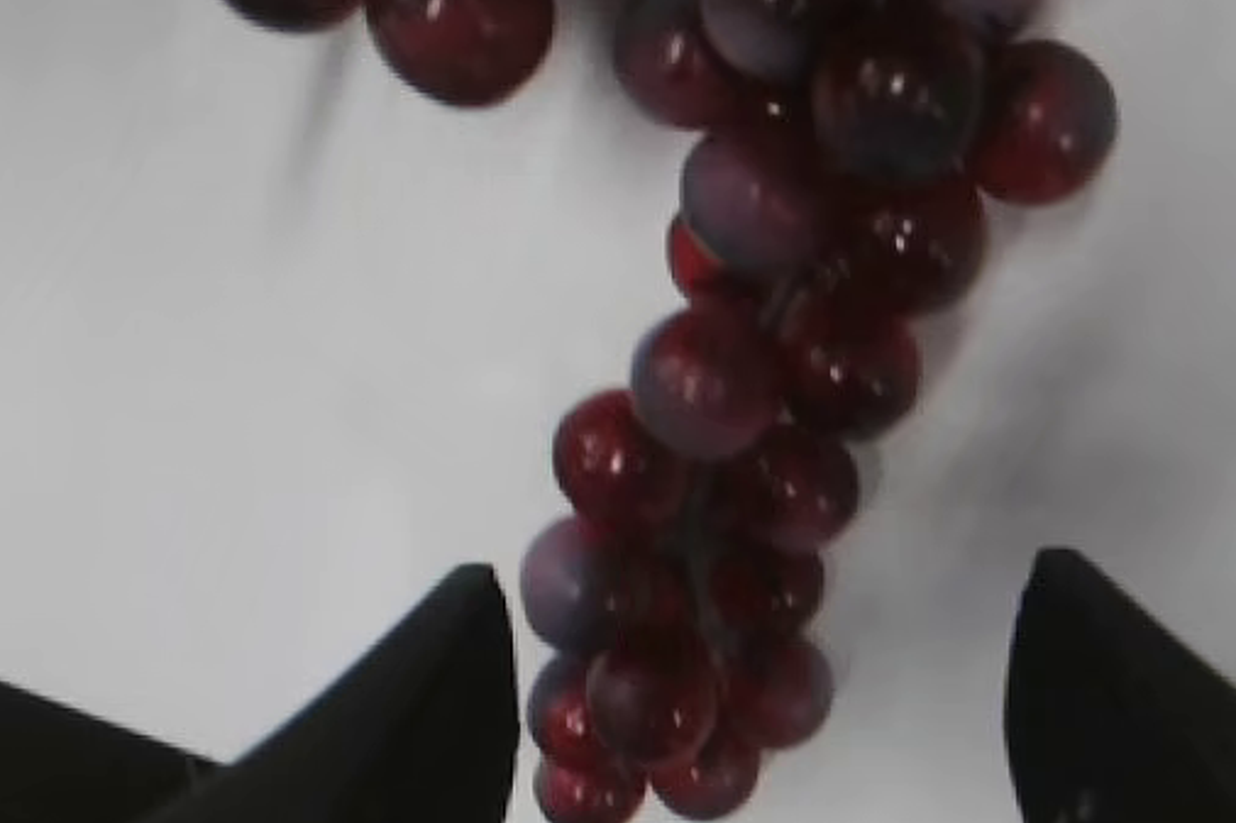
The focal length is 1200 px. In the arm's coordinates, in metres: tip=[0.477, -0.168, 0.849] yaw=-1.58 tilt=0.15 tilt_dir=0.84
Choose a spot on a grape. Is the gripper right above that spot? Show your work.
Grape: at (1051, 123)
Going straight down, the gripper lands at: (785, 547)
Error right in the image ≈ 0.029 m
Error up in the image ≈ 0.050 m
Image right, in the arm's axes = (cos(yaw), sin(yaw)) = (cos(-1.58), sin(-1.58)) = (-0.009, -1.000)
Image up, in the arm's axes = (-sin(yaw), cos(yaw)) = (1.000, -0.009)
Move = error right × image right + error up × image up = 0.029 × (-0.009, -1.000) + 0.050 × (1.000, -0.009) = (0.050, -0.029) m
Goal = tip + move = (0.477, -0.168) + (0.050, -0.029) = (0.527, -0.197) m
Distance to move = √(0.050² + (-0.029)²) = 0.058 m
Lined up (within 0.02 m)? 0.058 ≥ 0.02, so no
